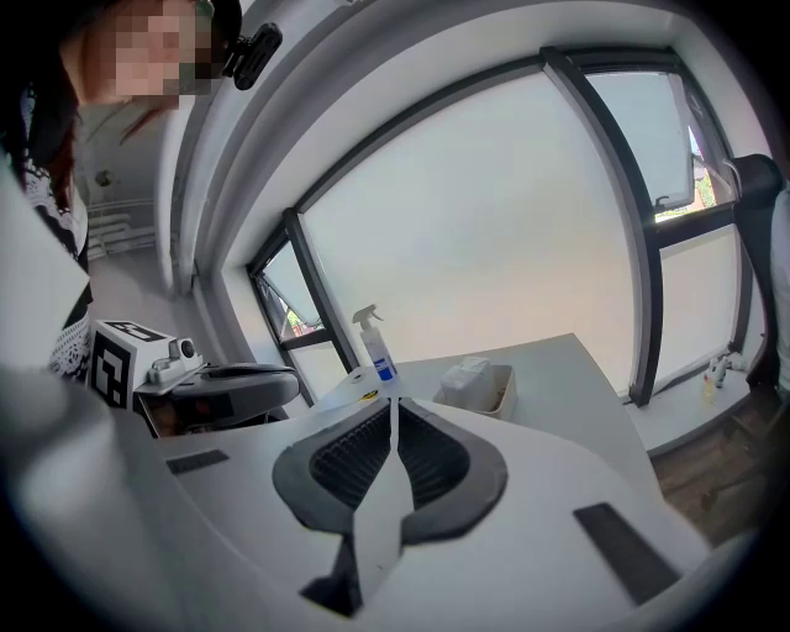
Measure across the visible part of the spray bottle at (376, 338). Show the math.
Actual span: about 22.6 cm
Opposite edges: (363, 310), (393, 376)
Apparent span = sqrt((393 - 363)^2 + (376 - 310)^2) = 72 px
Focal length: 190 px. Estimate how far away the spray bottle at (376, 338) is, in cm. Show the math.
Distance from the camera = focal length * actual span / apparent span = 190 * 22.6 / 72 = 59.6 cm
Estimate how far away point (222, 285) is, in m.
1.39
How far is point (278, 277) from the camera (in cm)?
147.7
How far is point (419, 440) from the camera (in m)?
0.08
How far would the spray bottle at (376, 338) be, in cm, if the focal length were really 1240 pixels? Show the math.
Distance from the camera = focal length * actual span / apparent span = 1240 * 22.6 / 72 = 389.2 cm
